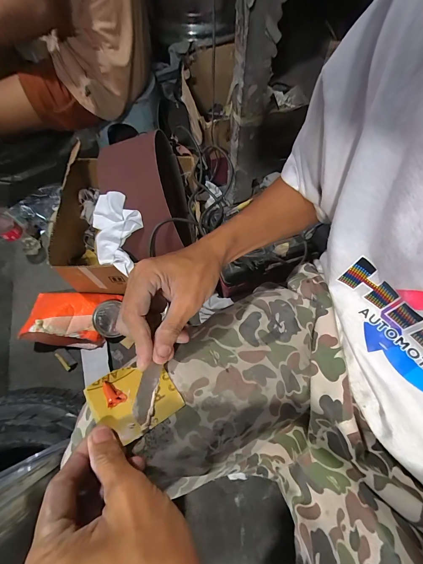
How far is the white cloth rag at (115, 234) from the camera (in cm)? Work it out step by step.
Endpoints: (121, 192), (103, 265)
Physical size ~ 16.6 cm
Size in pixels = sqrt((121 - 103)**2 + (265 - 192)**2) = 75 px
Focal length ~ 270 px
Distance from the camera = focal length * physical size / size in pixels = 270 * 16.6 / 75 = 59.8 cm
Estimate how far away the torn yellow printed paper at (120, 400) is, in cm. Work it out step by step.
Endpoints: (95, 423), (170, 377)
Physical size ~ 7.6 cm
Size in pixels = sqrt((170 - 95)**2 + (423 - 377)**2) = 88 px
Distance from the camera = focal length * physical size / size in pixels = 270 * 7.6 / 88 = 23.3 cm
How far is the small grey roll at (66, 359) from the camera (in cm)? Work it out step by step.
Endpoints: (58, 348), (74, 369)
Physical size ~ 6.5 cm
Size in pixels = sqrt((74 - 58)**2 + (369 - 348)**2) = 26 px
Distance from the camera = focal length * physical size / size in pixels = 270 * 6.5 / 26 = 67.5 cm
